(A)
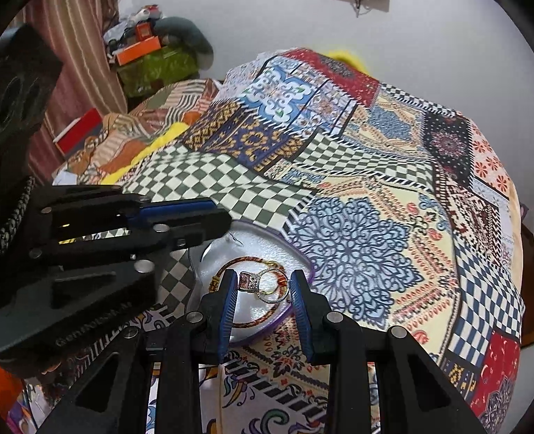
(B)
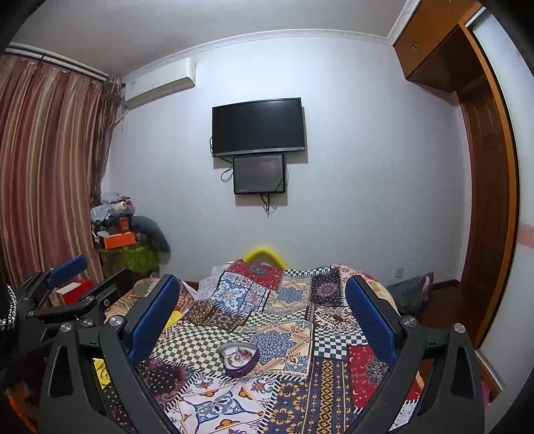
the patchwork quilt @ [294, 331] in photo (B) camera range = 52 cm
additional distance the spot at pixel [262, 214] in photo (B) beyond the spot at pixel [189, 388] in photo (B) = 132 cm
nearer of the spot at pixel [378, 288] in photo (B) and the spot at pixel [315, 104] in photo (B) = the spot at pixel [378, 288] in photo (B)
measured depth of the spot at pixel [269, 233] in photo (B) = 165 cm
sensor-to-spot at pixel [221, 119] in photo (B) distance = 151 cm
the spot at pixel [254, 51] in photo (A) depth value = 107 cm
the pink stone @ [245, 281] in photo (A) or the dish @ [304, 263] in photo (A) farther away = the dish
